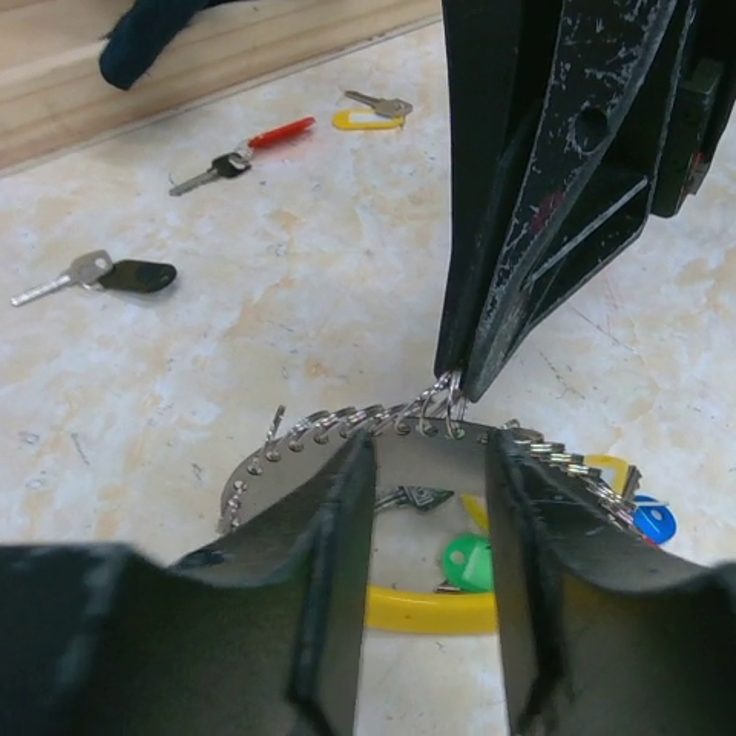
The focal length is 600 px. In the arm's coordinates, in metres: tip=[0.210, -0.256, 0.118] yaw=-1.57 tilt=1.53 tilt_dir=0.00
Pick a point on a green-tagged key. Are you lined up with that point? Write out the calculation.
Green-tagged key: pixel (469, 574)
Spot straight below the gripper: (444, 584)
Error right in the picture ≈ 0.010 m
Error up in the picture ≈ 0.002 m
Picture right, in the arm's axes = (cos(yaw), sin(yaw)) = (cos(-1.57), sin(-1.57)) = (0.001, -1.000)
Picture up, in the arm's axes = (-sin(yaw), cos(yaw)) = (1.000, 0.001)
Move = error right × picture right + error up × picture up = 0.010 × (0.001, -1.000) + 0.002 × (1.000, 0.001) = (0.002, -0.010) m
New position = tip + move = (0.210, -0.256) + (0.002, -0.010) = (0.212, -0.266) m
Distance to move = √(0.002² + (-0.010)²) = 0.010 m
Lined up (within 0.02 m)? 0.010 < 0.02, so yes
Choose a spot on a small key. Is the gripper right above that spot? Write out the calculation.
Small key: pixel (85, 272)
Spot straight below the gripper: (444, 584)
Error right in the picture ≈ -0.193 m
Error up in the picture ≈ 0.162 m
Picture right, in the arm's axes = (cos(yaw), sin(yaw)) = (cos(-1.57), sin(-1.57)) = (0.001, -1.000)
Picture up, in the arm's axes = (-sin(yaw), cos(yaw)) = (1.000, 0.001)
Move = error right × picture right + error up × picture up = -0.193 × (0.001, -1.000) + 0.162 × (1.000, 0.001) = (0.162, 0.193) m
New position = tip + move = (0.210, -0.256) + (0.162, 0.193) = (0.372, -0.063) m
Distance to move = √(0.162² + 0.193²) = 0.252 m
Lined up (within 0.02 m)? 0.252 ≥ 0.02, so no
